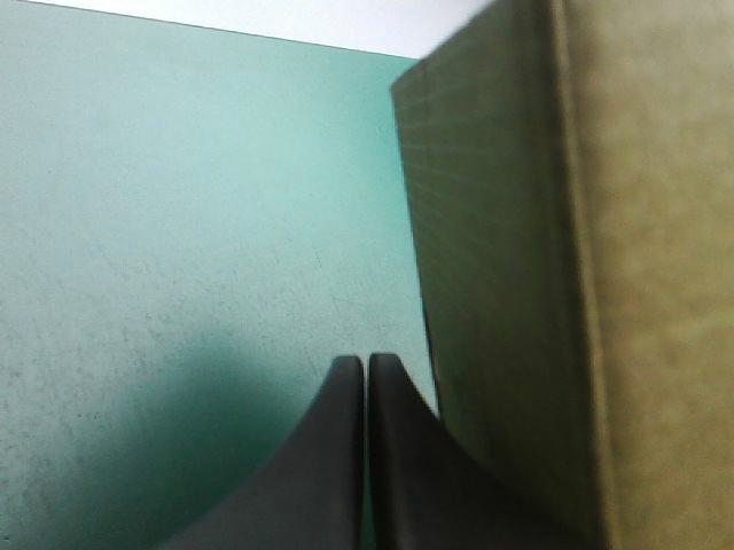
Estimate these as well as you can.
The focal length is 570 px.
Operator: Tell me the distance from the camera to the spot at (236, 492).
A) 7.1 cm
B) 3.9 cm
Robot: A
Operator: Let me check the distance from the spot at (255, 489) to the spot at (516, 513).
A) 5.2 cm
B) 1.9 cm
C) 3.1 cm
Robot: C
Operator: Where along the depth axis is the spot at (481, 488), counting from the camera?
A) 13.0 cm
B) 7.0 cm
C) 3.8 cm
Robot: B
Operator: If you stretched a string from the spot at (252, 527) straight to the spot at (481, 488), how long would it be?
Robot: 2.8 cm
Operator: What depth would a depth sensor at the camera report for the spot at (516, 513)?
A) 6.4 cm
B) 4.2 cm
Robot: A
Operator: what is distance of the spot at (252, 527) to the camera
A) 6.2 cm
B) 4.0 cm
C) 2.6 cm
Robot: A
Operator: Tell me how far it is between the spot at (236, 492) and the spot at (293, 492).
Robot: 0.7 cm
